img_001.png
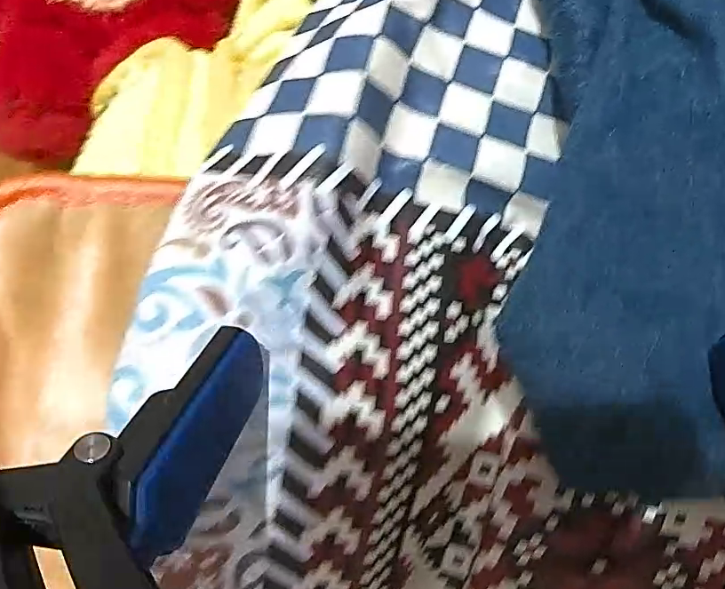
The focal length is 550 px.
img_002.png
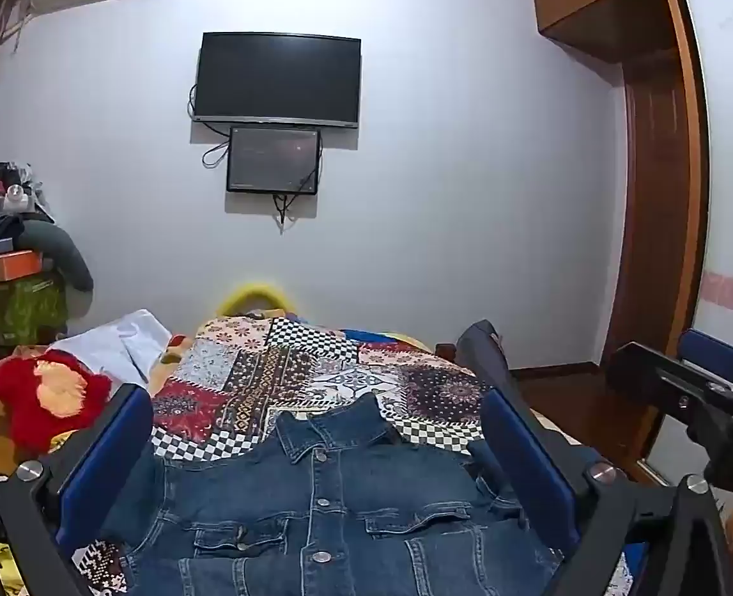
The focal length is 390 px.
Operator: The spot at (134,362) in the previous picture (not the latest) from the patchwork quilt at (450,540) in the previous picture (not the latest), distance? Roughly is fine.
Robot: 99 millimetres
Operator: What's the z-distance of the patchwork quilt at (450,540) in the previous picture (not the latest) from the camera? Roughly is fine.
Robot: 150 millimetres
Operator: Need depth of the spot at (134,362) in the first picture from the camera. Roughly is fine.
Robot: 126 millimetres
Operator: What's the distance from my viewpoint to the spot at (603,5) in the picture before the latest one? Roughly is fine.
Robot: 138 millimetres
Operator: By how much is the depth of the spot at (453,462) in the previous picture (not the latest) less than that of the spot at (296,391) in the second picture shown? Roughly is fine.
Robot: 608 millimetres
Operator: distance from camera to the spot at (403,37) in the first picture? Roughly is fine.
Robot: 154 millimetres
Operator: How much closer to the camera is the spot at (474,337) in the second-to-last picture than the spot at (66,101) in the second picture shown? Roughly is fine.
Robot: 1172 millimetres
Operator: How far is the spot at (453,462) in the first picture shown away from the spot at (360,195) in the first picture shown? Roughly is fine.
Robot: 79 millimetres
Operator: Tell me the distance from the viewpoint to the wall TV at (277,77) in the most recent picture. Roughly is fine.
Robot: 1502 millimetres
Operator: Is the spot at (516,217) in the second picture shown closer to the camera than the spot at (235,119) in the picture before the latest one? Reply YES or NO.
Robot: NO
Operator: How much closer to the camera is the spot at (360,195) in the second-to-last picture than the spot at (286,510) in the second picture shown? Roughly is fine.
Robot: 317 millimetres
